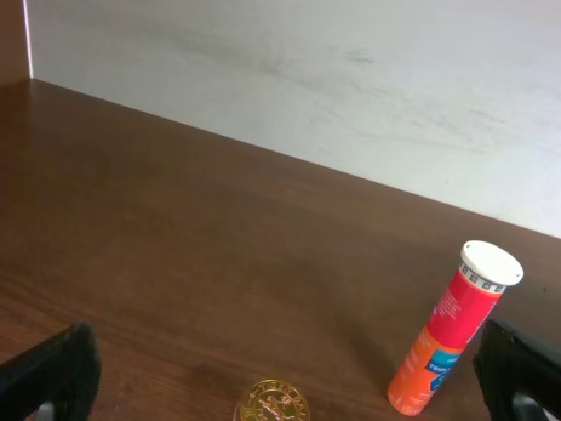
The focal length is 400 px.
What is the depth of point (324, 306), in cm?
35.7
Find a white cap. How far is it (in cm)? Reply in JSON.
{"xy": [491, 262], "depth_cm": 21.4}
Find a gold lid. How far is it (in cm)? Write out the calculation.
Position in the image: (273, 402)
Endpoints: (241, 400), (304, 400)
Apparent size = 304 − 241 = 63 px
True size ≈ 4.3 cm
Distance = focal length × true size / apparent size = 400 × 4.3 / 63 = 27.3 cm
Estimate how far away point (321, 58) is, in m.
0.561
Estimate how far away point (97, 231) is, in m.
0.376
